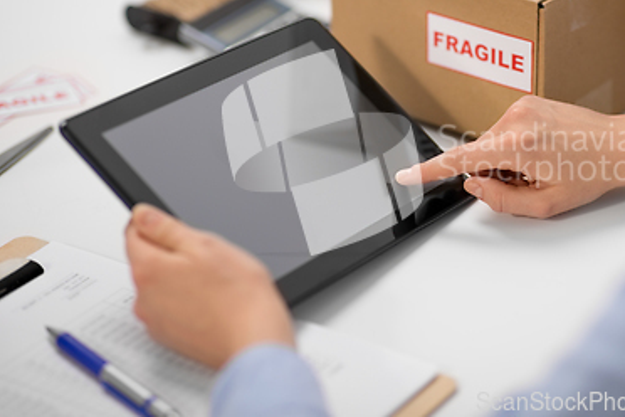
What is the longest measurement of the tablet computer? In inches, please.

10.0 inches

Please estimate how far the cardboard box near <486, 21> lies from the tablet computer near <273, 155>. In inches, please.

6.9 inches

